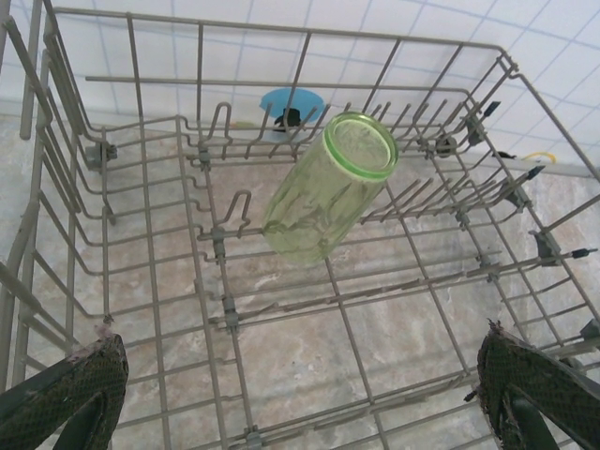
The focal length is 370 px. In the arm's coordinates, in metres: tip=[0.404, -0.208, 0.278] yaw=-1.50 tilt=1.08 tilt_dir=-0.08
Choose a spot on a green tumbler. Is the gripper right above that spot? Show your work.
Green tumbler: at (349, 161)
Going straight down, the gripper lands at: (226, 426)
Offset right in the image ≈ 0.058 m
Offset up in the image ≈ 0.157 m
Image right, in the arm's axes = (cos(yaw), sin(yaw)) = (cos(-1.50), sin(-1.50)) = (0.071, -0.997)
Image up, in the arm's axes = (-sin(yaw), cos(yaw)) = (0.997, 0.071)
Move = offset right × image right + offset up × image up = 0.058 × (0.071, -0.997) + 0.157 × (0.997, 0.071) = (0.161, -0.047) m
Target = tip + move = (0.404, -0.208) + (0.161, -0.047) = (0.565, -0.255) m
Distance to move = √(0.161² + (-0.047)²) = 0.168 m
Lined up (within 0.02 m)? 0.168 ≥ 0.02, so no
